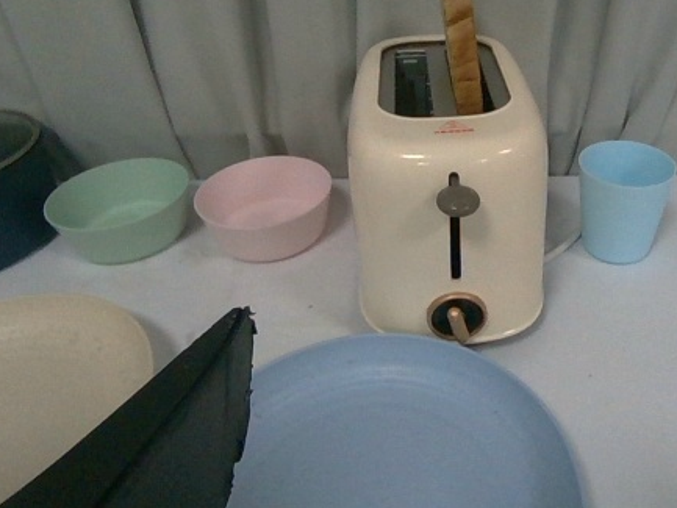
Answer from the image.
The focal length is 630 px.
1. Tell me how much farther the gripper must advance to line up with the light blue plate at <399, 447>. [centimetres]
15.8
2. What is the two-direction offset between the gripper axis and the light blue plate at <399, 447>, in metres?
0.028 left and 0.253 down
